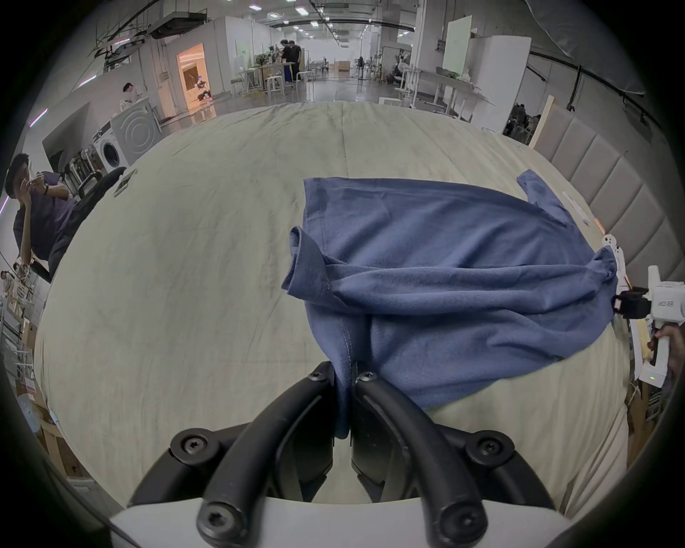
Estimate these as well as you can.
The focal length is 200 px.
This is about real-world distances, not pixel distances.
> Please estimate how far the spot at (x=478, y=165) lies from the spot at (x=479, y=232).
0.290 m
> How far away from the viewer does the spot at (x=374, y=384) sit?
0.079 m
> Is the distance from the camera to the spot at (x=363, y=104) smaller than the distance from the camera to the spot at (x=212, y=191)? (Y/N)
N
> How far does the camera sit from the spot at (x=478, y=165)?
0.350 m
